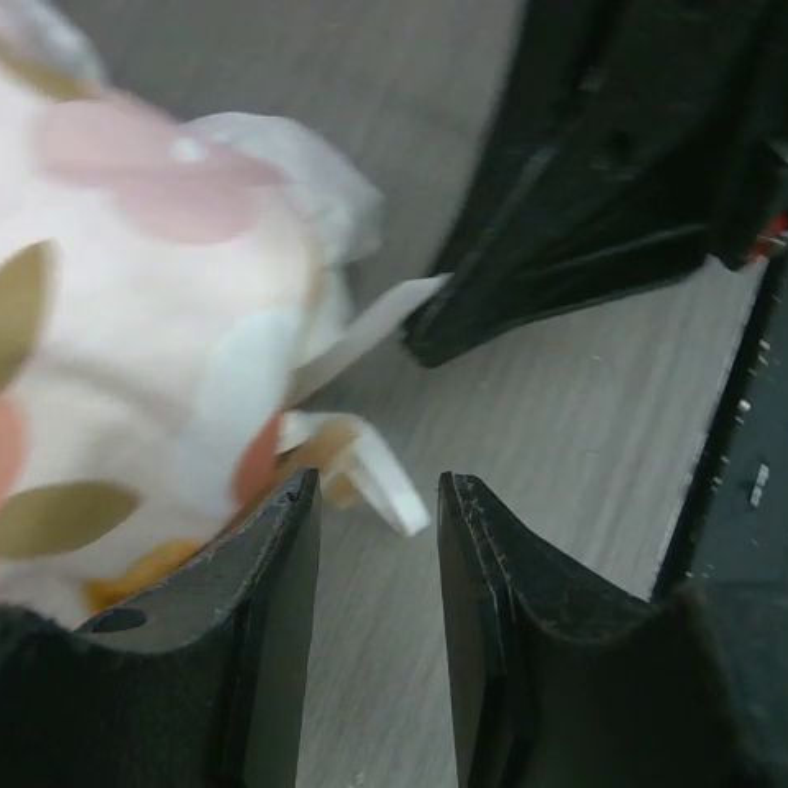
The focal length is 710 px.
Input: How far does the hand need to go straight ahead to be even with the white strap at pixel (375, 475)?
Output: 6.6cm
Input: Tell me the sideways offset of the white strap at pixel (375, 475) relative to the end effector.
Output: 0.7cm to the left
